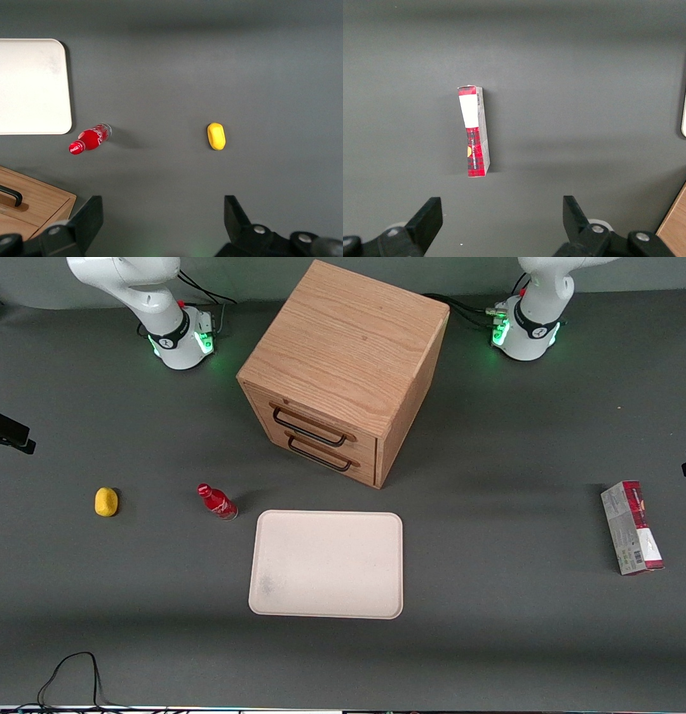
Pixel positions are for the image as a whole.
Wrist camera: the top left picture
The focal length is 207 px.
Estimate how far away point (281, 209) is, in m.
0.683
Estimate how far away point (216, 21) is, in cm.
56.9
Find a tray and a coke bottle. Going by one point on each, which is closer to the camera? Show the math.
Tray: pixel (33, 86), depth: about 58.8 cm
Coke bottle: pixel (90, 139), depth: about 48.3 cm
Depths: 48.3 < 58.8
Answer: coke bottle
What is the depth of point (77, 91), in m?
0.594
